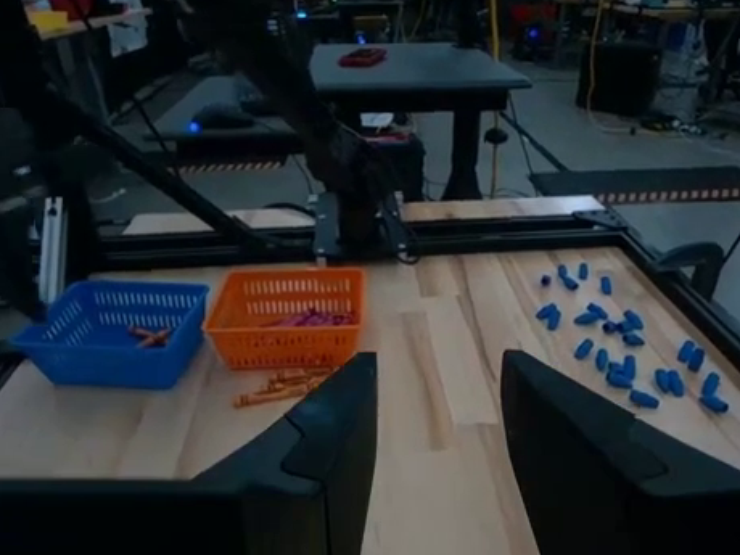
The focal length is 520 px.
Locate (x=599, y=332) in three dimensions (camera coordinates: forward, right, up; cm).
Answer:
(55.7, 24.8, -5.9)

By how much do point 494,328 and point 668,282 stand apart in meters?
0.23

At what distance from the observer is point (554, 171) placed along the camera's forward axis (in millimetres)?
3328

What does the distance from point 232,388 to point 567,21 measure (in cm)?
630.8

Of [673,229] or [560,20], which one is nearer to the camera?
[673,229]

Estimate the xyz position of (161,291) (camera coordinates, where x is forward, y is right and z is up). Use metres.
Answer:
(0.564, -0.221, -0.016)

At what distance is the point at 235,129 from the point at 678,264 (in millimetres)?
813

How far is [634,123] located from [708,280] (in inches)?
162.73

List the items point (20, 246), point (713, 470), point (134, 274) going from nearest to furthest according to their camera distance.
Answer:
point (713, 470), point (20, 246), point (134, 274)

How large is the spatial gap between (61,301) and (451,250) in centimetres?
46.5

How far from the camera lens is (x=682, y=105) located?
4.27 metres

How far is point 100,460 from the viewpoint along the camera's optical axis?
1.414 feet

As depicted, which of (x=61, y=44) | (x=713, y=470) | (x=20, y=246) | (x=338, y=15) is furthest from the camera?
(x=338, y=15)

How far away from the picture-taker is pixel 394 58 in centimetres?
126.1

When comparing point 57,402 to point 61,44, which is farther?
point 61,44

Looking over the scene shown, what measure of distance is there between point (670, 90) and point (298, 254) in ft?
16.19

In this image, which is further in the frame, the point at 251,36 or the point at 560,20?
the point at 560,20

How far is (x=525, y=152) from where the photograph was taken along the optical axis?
3515mm

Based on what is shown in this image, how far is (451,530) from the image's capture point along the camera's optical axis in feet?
1.21

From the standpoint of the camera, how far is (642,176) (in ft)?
10.48

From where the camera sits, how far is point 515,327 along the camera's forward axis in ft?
1.88

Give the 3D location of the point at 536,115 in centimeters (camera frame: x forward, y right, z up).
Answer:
(445.3, 143.0, 139.2)

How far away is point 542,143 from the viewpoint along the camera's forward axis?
3778 millimetres
